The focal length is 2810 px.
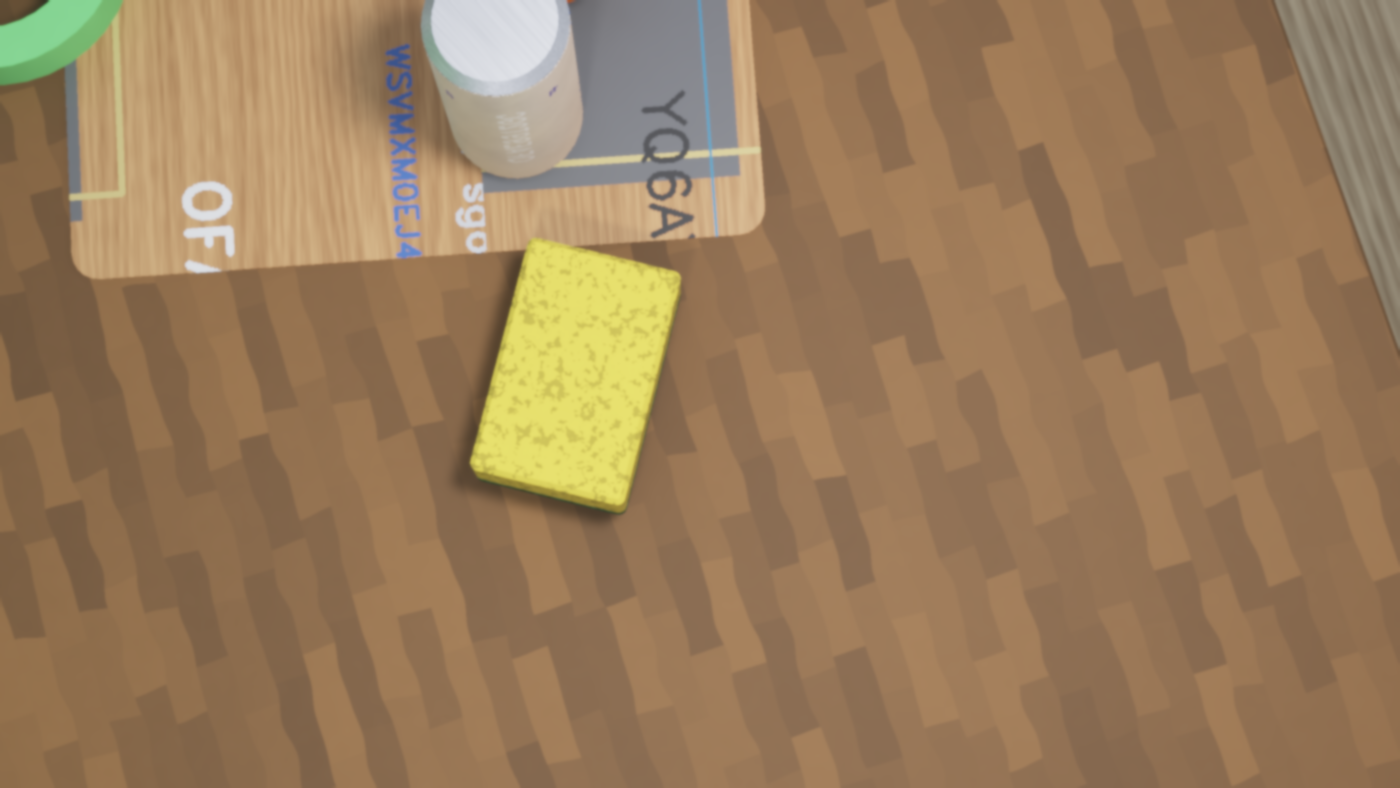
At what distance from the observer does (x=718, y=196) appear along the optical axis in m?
1.12

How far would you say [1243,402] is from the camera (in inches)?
43.86

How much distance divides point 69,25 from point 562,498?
27.0cm

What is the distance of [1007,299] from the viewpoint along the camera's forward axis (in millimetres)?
1120

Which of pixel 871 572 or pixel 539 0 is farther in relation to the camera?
pixel 871 572

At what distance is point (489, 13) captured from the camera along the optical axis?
997mm

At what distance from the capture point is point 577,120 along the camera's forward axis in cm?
110.3

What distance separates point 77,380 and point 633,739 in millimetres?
262

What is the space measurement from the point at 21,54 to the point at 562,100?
225 mm

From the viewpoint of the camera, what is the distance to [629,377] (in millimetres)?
1077

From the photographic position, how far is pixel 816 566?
110.3 centimetres

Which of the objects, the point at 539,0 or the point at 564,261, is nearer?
the point at 539,0

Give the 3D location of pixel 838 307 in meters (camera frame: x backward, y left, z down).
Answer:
(-1.119, -0.055, -0.034)

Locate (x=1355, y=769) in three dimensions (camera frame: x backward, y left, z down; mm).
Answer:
(-1091, -254, 146)

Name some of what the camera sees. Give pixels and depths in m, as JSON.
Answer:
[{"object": "can", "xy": [506, 80], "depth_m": 0.994}]

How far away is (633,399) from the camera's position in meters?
1.08

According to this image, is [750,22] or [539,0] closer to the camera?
[539,0]

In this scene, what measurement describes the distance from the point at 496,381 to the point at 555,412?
0.03 m
